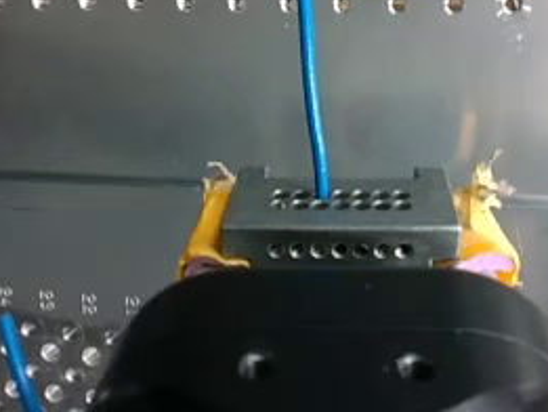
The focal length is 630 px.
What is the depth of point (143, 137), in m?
0.26
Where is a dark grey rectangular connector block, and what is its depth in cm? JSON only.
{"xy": [385, 223], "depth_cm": 11.0}
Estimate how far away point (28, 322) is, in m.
0.28
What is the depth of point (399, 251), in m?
0.11
